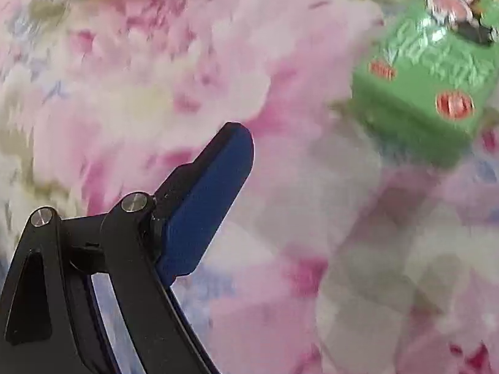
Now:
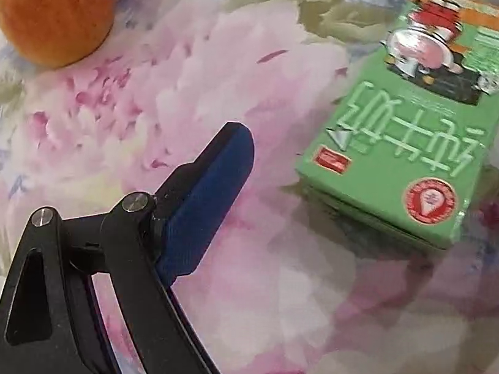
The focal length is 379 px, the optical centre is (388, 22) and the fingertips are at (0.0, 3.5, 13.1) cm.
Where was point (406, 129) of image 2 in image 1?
[438, 57]
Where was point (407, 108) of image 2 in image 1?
[439, 42]
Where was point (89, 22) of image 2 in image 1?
out of view
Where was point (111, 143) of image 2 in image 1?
[162, 60]
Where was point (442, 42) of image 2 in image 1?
[465, 4]
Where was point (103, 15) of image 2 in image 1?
out of view
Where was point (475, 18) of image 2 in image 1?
out of view
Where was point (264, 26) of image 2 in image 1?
out of view
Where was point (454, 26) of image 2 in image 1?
out of view
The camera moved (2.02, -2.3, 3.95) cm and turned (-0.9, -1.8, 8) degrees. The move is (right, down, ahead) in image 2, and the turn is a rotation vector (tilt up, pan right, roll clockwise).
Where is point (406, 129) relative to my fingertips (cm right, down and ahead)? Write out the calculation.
In image 1: (438, 57)
Lens distortion: small
Corrected for the turn = (438, 57) rotated by (0.9, 1.8, -8) degrees = (454, 43)
Parallax in y = 43 - 129 = -86 px
Pixels from centre = 43 - 22 = 21 px
Depth = (focal length * move down - pixels from centre * move ahead) / parallax = (379 * (-2.3) - 21 * 3.95) / (-86) = (-871.7 - 82.95) / (-86) = -954.65 / (-86) = 11.1 cm
Right of the camera = (x - centre x) * depth / focal length = (406 - 388) * 11.1 / 379 = 0.5 cm
Down from the camera = (y - centre y) * depth / focal length = (129 - 22) * 11.1 / 379 = 3.1 cm
Offset = (right, down, depth) - fingertips = (0.5, 3.1, 11.1) - (0.0, 3.5, 13.1) = (0.5, -0.4, -2.0) cm
Between the fingers? yes
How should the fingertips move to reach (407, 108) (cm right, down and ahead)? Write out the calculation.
In image 1: (439, 42)
Lens distortion: small
Corrected for the turn = (439, 42) rotated by (0.9, 1.8, -8) degrees = (453, 28)
Parallax in y = 28 - 108 = -80 px
Pixels from centre = 28 - 22 = 6 px
Depth = (focal length * move down - pixels from centre * move ahead) / parallax = (379 * (-2.3) - 6 * 3.95) / (-80) = (-871.7 - 23.7) / (-80) = -895.4 / (-80) = 11.2 cm
Right of the camera = (x - centre x) * depth / focal length = (407 - 388) * 11.2 / 379 = 0.6 cm
Down from the camera = (y - centre y) * depth / focal length = (108 - 22) * 11.2 / 379 = 2.5 cm
Offset = (right, down, depth) - fingertips = (0.6, 2.5, 11.2) - (0.0, 3.5, 13.1) = (0.6, -1.0, -1.9) cm
Between the fingers? maybe
